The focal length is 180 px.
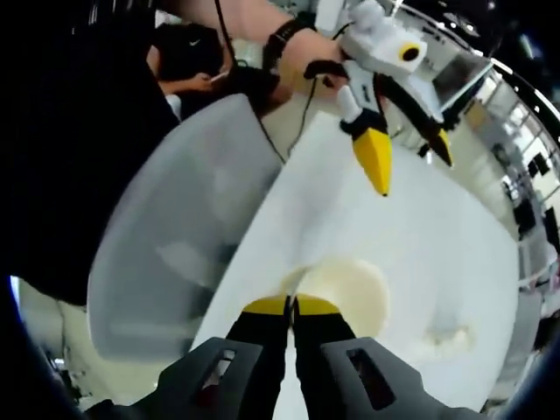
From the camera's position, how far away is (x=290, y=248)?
0.986ft

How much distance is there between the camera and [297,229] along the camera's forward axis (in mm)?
316

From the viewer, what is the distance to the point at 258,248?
0.295m

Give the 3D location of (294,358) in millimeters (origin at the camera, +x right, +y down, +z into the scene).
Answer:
(7, 224, 223)

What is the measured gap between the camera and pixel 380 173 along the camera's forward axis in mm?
124

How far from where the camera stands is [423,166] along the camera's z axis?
0.428m

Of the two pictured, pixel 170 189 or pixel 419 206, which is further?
pixel 419 206

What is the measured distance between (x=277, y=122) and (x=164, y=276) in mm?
1430

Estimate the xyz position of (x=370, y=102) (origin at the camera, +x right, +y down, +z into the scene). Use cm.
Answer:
(6.9, -9.5, 12.9)

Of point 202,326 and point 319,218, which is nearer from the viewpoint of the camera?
point 202,326

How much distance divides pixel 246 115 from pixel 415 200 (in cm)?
40.1

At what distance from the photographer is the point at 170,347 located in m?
0.217

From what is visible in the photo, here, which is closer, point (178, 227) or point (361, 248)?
point (178, 227)

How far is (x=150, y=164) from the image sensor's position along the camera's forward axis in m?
0.167

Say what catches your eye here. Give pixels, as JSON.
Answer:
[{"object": "held cup", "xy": [350, 293]}]

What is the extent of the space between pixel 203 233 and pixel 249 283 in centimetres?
10.8

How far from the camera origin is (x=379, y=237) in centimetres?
32.3

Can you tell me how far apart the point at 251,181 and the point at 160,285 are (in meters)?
0.235
